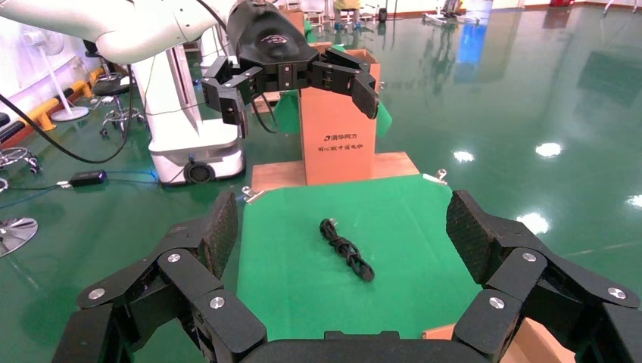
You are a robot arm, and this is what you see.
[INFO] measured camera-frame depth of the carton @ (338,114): 86.5 cm.
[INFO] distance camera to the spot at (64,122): 148.7 cm.
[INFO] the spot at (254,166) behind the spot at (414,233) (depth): 28.2 cm.
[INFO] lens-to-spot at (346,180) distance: 98.0 cm.
